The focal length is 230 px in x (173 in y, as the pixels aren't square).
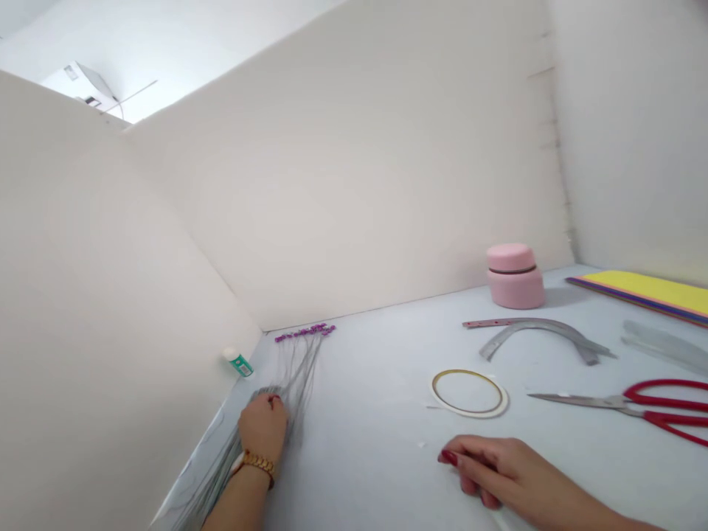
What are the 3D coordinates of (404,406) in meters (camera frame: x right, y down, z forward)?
(0.070, 0.277, 0.367)

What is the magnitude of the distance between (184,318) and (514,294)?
69.6cm

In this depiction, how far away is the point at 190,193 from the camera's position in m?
0.429

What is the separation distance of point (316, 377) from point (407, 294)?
353 mm

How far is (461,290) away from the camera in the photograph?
2.249ft

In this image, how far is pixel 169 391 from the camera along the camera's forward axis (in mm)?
420

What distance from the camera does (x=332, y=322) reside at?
0.616m

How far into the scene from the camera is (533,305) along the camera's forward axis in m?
0.552

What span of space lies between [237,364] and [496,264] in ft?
1.939

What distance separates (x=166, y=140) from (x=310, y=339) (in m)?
0.679

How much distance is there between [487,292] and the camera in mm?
643

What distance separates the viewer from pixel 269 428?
1.013 ft

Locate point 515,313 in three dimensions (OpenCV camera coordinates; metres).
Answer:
(0.305, 0.127, 0.542)

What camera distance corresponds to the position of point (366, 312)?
2.120ft

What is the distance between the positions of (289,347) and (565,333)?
1.703ft

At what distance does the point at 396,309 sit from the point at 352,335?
0.487ft

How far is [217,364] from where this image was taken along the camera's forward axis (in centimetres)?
44.7

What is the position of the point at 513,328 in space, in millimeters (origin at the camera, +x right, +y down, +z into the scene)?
(279, 152, 501)
